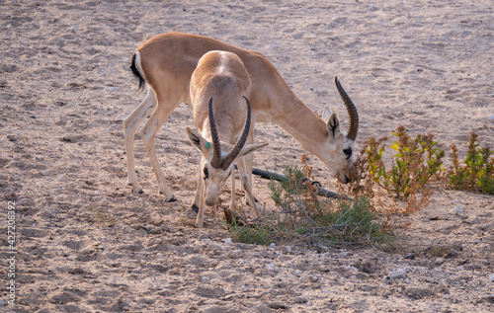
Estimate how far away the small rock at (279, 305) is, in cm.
825.0
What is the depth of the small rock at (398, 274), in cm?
947.7
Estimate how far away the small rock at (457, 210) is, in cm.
1287.5
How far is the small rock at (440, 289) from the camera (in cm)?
903.1
